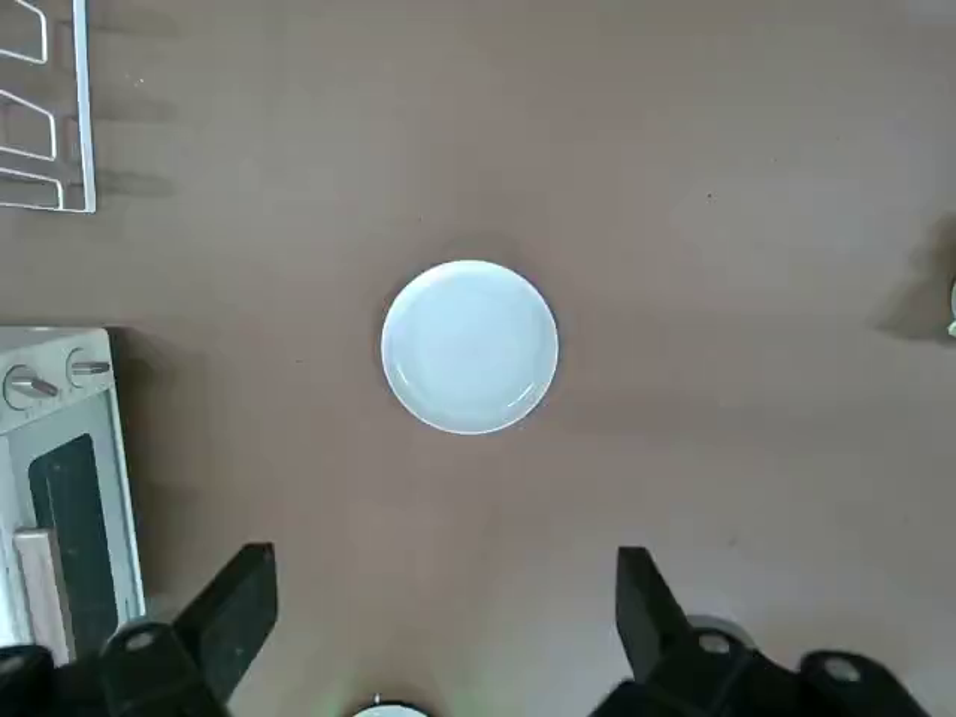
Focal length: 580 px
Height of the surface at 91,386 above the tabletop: 69 millimetres
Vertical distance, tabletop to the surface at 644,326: 0 millimetres
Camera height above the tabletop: 619 millimetres
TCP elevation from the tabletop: 478 millimetres
